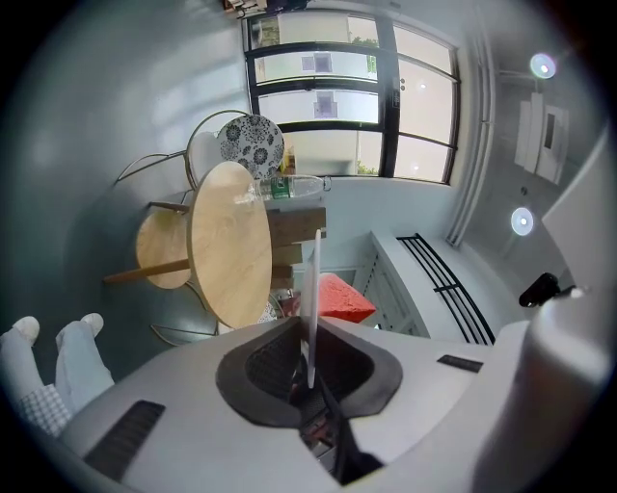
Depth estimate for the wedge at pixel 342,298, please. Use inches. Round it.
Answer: around 5 in
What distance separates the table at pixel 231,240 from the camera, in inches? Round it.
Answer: around 15 in
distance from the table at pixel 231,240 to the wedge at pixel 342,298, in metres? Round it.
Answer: around 0.35 m
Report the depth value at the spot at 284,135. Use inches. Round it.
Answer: around 90 in
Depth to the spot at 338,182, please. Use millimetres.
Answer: around 2447 mm
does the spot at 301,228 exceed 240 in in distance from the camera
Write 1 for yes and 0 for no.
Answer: 0
